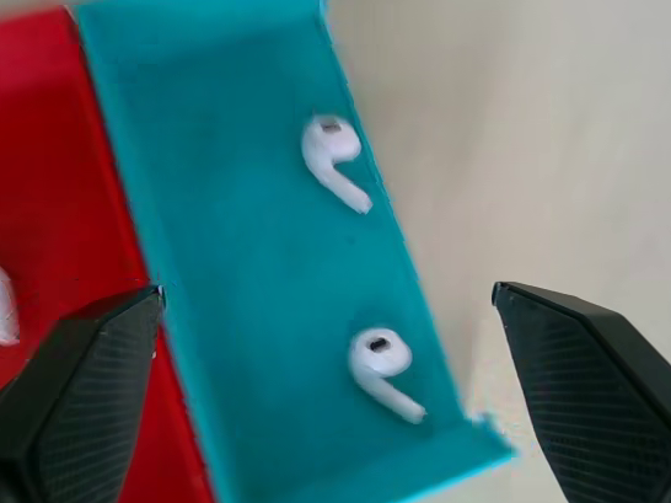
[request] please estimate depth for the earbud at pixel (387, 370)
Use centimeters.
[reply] Roughly 18.1 cm from the viewpoint.
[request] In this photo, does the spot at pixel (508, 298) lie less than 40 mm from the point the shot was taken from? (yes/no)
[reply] no
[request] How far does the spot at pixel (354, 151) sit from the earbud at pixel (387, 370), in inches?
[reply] About 3.4 in.
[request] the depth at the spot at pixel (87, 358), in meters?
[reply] Maybe 0.064 m.
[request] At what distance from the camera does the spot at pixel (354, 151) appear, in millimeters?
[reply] 197 mm.
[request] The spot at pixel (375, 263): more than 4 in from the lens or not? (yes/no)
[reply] yes
